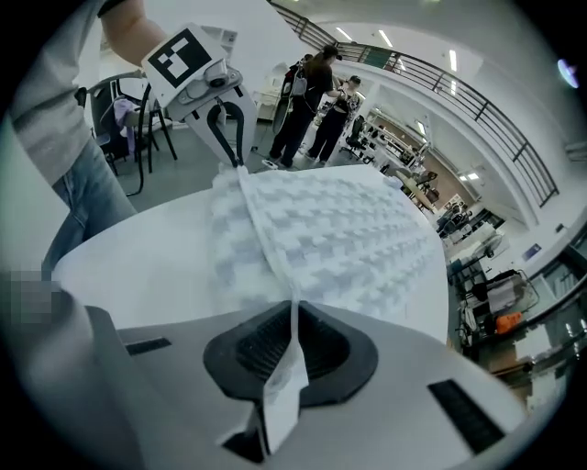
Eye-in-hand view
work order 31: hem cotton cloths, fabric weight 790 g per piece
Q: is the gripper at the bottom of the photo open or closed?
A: closed on the cloth
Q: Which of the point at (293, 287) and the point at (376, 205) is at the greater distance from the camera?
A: The point at (376, 205) is deeper.
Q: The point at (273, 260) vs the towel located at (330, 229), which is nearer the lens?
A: The point at (273, 260) is closer.
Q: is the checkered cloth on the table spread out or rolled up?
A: spread out
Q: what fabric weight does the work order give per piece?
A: the work order gives 790 g per piece.
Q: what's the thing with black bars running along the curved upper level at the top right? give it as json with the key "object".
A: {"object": "railing"}
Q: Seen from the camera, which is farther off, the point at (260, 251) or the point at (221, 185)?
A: The point at (221, 185) is the more distant one.
